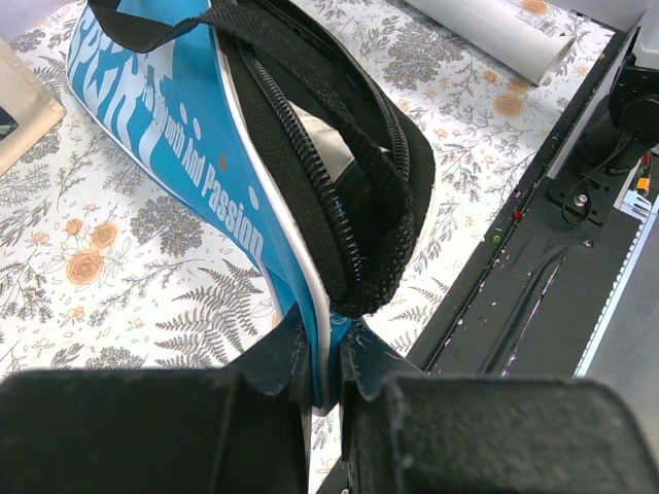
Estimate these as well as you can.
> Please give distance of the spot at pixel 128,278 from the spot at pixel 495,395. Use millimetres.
464
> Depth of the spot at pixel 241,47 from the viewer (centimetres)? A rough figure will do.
14
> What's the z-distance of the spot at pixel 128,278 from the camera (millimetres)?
433
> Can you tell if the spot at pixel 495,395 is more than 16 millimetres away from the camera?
Yes
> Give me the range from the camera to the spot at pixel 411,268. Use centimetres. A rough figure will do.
44
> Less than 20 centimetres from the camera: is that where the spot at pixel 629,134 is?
No
